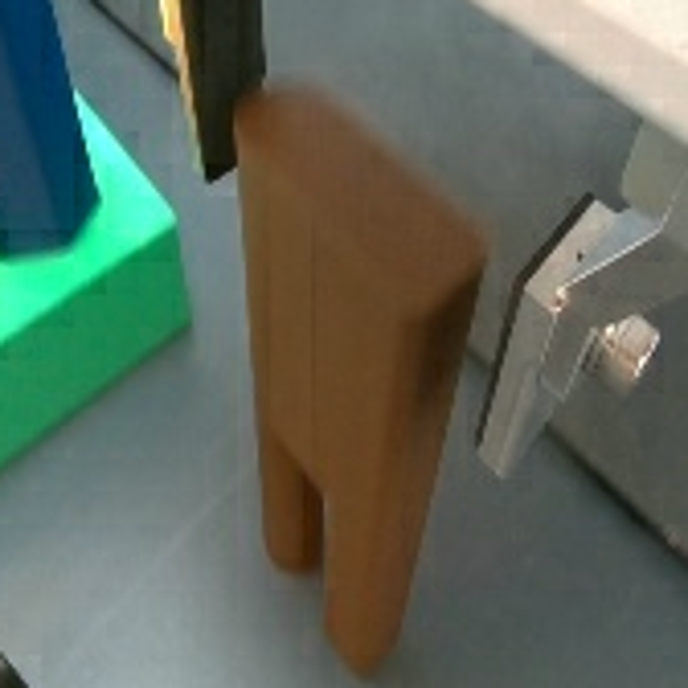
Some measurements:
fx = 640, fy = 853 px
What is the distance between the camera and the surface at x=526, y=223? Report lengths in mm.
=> Somewhere near 293mm.
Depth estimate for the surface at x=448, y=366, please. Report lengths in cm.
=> Somewhere near 14.0cm.
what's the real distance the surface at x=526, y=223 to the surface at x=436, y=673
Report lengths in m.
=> Straight line: 0.153m.
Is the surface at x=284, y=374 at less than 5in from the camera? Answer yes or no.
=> No.
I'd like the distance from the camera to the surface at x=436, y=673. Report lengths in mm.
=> About 236mm.
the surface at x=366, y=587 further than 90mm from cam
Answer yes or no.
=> Yes.
